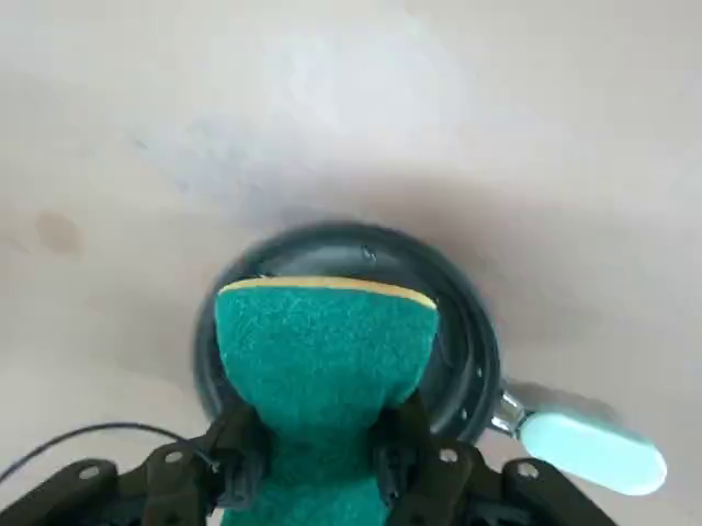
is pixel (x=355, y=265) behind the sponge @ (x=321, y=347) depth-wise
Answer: yes
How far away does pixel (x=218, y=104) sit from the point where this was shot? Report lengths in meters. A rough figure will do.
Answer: It's roughly 0.22 meters from the lens.
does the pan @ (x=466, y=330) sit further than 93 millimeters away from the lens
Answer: yes
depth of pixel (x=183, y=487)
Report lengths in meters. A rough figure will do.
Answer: I'd say 0.09 meters.
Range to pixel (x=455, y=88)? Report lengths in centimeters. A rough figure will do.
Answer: Estimated at 21 centimeters.
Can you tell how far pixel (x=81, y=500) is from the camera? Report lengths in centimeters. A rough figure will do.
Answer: The camera is 9 centimeters from pixel (x=81, y=500).
